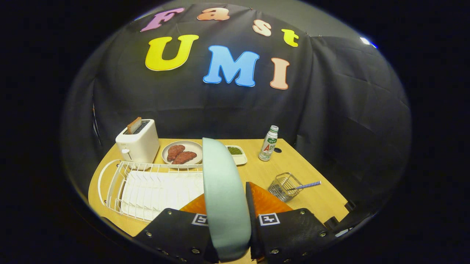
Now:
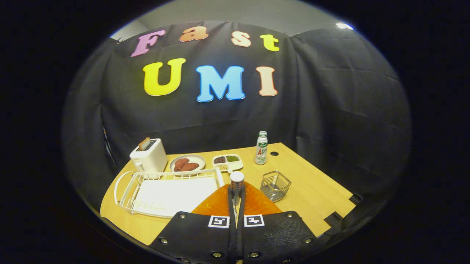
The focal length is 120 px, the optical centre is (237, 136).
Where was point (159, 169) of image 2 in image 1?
[149, 157]
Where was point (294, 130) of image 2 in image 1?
[296, 128]
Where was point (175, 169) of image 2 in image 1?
[169, 158]
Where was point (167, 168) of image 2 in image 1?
[158, 156]
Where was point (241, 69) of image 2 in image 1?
[257, 56]
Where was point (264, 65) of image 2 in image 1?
[280, 57]
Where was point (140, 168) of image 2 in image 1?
[127, 157]
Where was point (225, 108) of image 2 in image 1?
[231, 93]
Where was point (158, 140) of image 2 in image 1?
[151, 121]
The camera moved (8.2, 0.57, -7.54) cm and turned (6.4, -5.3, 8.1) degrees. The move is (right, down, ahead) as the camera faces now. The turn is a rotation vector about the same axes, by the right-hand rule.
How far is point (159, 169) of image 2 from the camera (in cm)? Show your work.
In image 1: (149, 157)
Lens distortion: too large to triangulate
Estimated depth ≈ 47.4 cm
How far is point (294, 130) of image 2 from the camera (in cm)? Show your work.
In image 1: (296, 128)
Lens distortion: too large to triangulate
Estimated depth ≈ 105.5 cm
